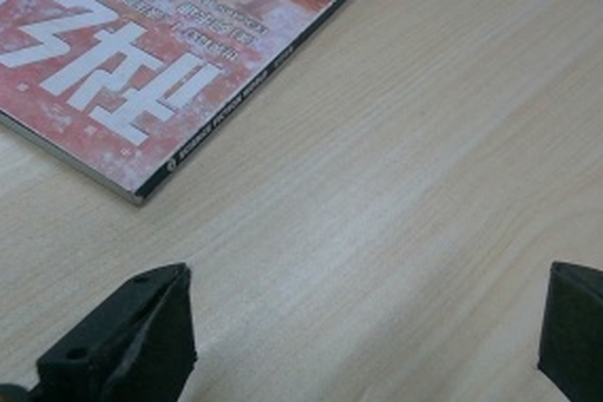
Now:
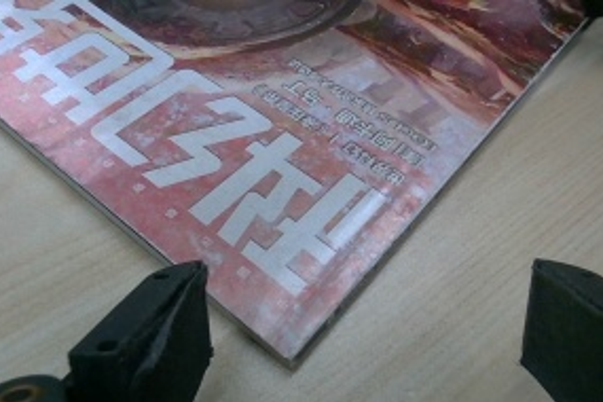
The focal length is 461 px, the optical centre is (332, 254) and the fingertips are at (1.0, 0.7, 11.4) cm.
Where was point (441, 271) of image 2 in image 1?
[274, 127]
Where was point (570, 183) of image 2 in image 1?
[388, 59]
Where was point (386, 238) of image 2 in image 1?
[220, 100]
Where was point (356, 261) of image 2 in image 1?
[192, 118]
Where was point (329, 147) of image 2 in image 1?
[170, 32]
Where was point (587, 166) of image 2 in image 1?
[403, 46]
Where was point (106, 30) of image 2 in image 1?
out of view
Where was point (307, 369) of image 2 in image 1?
[154, 206]
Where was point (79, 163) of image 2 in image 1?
out of view
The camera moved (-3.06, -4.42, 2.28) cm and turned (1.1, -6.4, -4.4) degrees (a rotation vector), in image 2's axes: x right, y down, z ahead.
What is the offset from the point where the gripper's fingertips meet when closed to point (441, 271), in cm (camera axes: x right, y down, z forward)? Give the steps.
Match in image 1: (274, 127)
Lens distortion: small
Corrected for the turn = (274, 127) rotated by (-1.1, 6.4, 4.4) degrees = (335, 135)
Disparity in y = 135 - 271 = -136 px
Pixels from centre = 135 - 254 = -119 px
Depth = (focal length · move down - pixels from centre · move ahead) / disparity = (461 · (-4.42) - (-119) · 2.28) / (-136) = (-2037.62 - (-271.32)) / (-136) = -1766.3 / (-136) = 13.0 cm
Right of the camera = (x - centre x) · depth / focal length = (441 - 332) · 13.0 / 461 = 3.1 cm
Down from the camera = (y - centre y) · depth / focal length = (271 - 254) · 13.0 / 461 = 0.5 cm
Offset = (right, down, depth) - fingertips = (3.1, 0.5, 13.0) - (1.0, 0.7, 11.4) = (2.1, -0.2, 1.6) cm
If I closed now, would that point be between the fingertips? no
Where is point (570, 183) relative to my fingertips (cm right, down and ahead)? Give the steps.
Match in image 1: (388, 59)
Lens distortion: small
Corrected for the turn = (388, 59) rotated by (-1.1, 6.4, 4.4) degrees = (455, 72)
Disparity in x = 455 - 570 = -115 px
Pixels from centre = 455 - 332 = 123 px
Depth = (focal length · move right - pixels from centre · move ahead) / disparity = (461 · (-3.06) - 123 · 2.28) / (-115) = (-1410.66 - 280.44) / (-115) = -1691.1 / (-115) = 14.7 cm
Right of the camera = (x - centre x) · depth / focal length = (570 - 332) · 14.7 / 461 = 7.6 cm
Down from the camera = (y - centre y) · depth / focal length = (183 - 254) · 14.7 / 461 = -2.3 cm
Offset = (right, down, depth) - fingertips = (7.6, -2.3, 14.7) - (1.0, 0.7, 11.4) = (6.6, -3.0, 3.3) cm
If I closed now, would that point be between the fingertips? no
